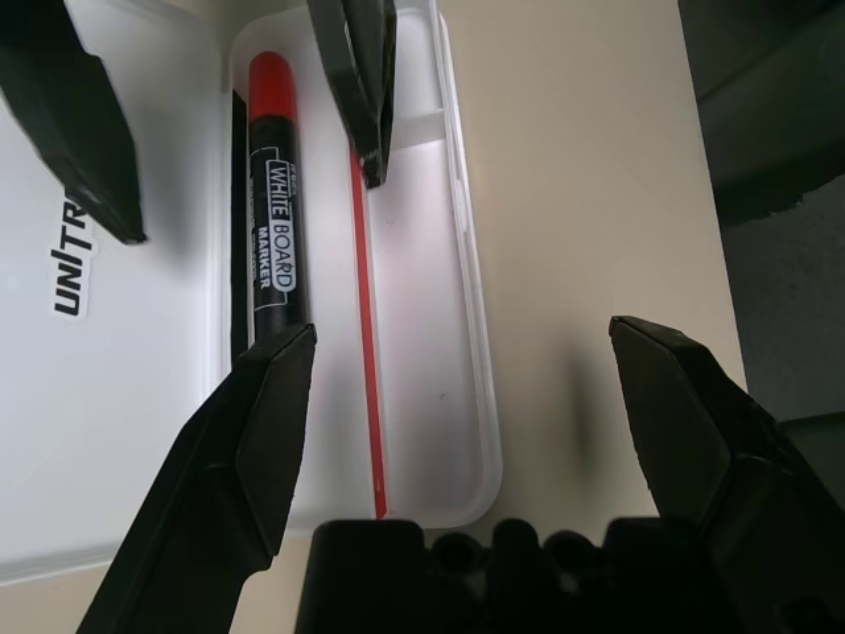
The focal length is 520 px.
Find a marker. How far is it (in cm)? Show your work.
Location: (280, 300)
Edges: (251, 196), (299, 195)
Size in the image = √((299 − 251)² + (196 − 195)²) = 48 px
True size ≈ 1.7 cm
Depth = focal length × true size ÷ size in the image = 520 × 1.7 ÷ 48 = 18.4 cm
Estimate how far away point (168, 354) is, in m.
0.171
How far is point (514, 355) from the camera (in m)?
0.173
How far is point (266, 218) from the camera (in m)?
0.185
